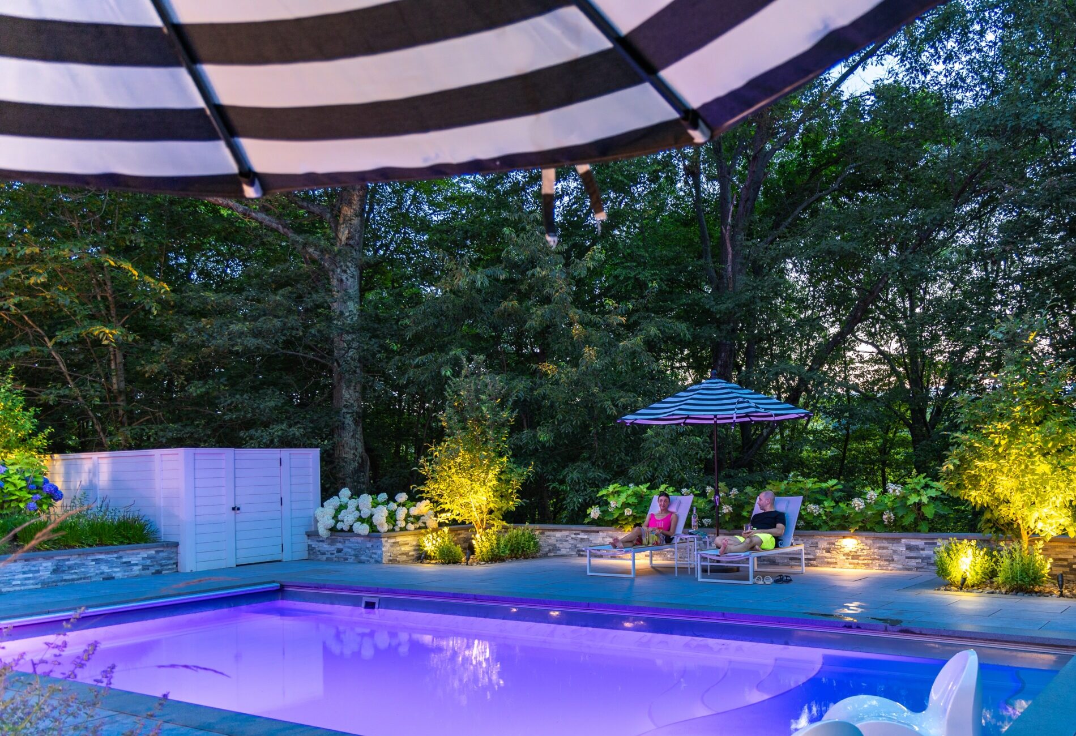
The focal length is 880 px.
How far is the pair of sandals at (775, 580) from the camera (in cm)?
883.6
